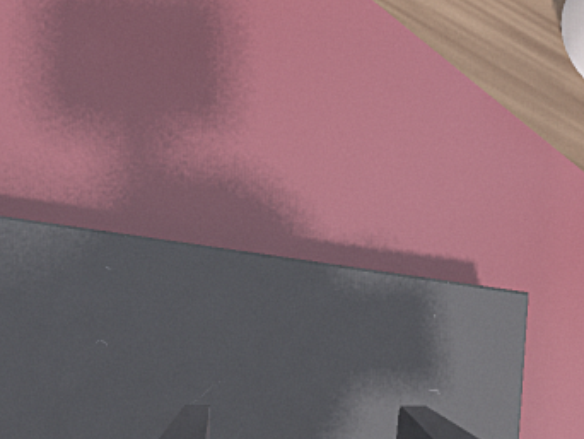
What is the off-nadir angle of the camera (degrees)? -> 15
